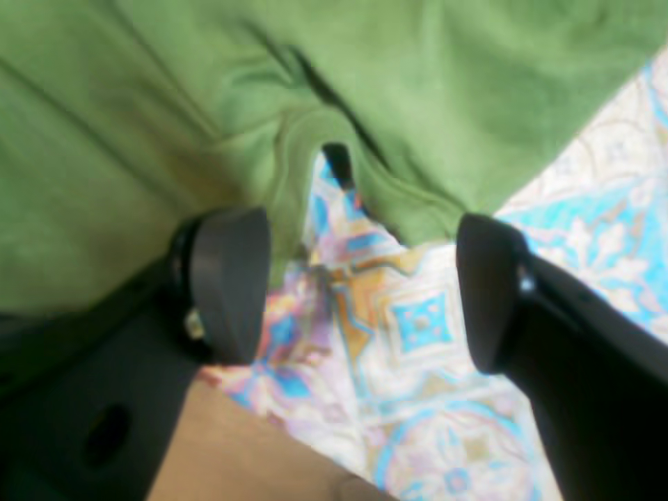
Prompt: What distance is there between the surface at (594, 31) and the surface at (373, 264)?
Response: 15.9 centimeters

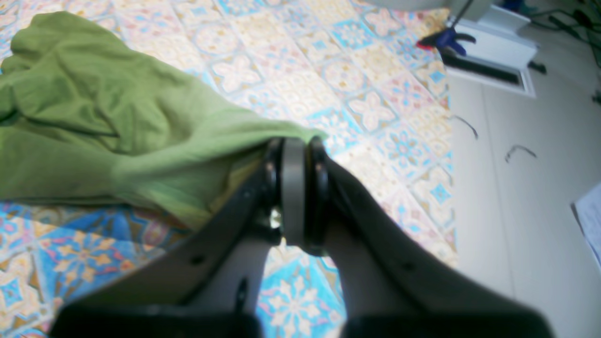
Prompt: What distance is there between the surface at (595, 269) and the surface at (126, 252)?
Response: 66.7 centimeters

